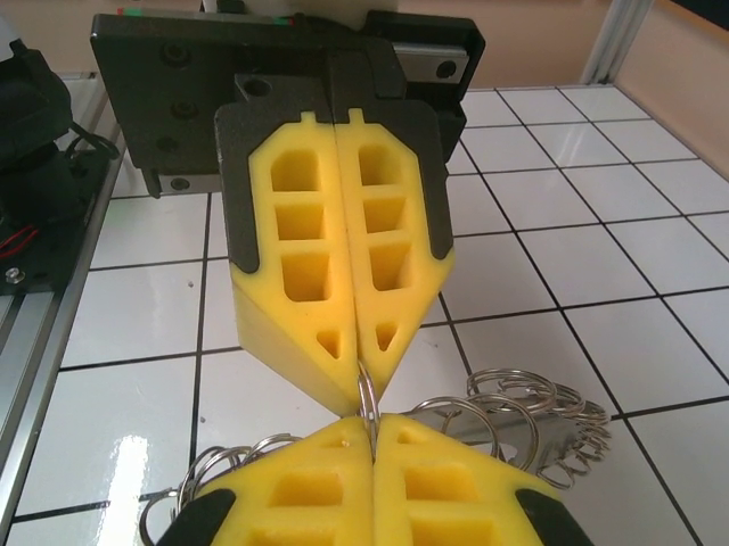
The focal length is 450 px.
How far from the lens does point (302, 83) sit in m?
0.111

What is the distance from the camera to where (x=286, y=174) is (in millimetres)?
104

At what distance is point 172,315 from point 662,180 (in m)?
0.554

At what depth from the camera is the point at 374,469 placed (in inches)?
2.72

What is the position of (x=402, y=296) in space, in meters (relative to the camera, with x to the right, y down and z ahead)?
(0.009, 0.004, 0.100)

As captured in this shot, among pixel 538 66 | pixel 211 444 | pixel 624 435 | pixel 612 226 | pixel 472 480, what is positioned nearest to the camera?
pixel 472 480

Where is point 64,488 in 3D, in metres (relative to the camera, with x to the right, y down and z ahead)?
(-0.182, 0.128, 0.270)

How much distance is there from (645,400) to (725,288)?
171 mm

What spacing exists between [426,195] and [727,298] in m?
0.436

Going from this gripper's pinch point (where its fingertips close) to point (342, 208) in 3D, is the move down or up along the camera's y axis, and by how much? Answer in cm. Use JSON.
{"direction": "up", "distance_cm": 5.0}

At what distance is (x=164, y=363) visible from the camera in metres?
0.331

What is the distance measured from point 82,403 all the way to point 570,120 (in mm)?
643

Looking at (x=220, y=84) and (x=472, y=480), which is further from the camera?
(x=220, y=84)

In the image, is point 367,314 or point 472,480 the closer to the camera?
point 472,480

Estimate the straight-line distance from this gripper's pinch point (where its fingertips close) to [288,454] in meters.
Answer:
0.024

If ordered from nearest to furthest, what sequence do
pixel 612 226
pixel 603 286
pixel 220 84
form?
1. pixel 220 84
2. pixel 603 286
3. pixel 612 226

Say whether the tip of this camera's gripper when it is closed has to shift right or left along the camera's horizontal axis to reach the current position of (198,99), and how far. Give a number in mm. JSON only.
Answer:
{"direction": "left", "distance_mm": 45}

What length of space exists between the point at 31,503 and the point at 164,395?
0.092 m

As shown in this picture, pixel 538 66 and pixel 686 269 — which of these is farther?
pixel 538 66

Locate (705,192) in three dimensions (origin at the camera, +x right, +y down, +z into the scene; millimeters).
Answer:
(396, -99, 516)

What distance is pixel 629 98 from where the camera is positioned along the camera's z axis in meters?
0.673

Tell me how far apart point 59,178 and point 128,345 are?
0.174 m

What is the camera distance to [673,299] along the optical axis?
0.402 metres

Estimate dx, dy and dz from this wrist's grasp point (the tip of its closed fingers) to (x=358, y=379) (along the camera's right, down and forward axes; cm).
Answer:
(-0.3, -1.3, 0.1)

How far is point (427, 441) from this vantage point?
0.256 feet

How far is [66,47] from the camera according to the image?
60.2 centimetres

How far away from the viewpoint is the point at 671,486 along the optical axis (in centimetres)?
29.1
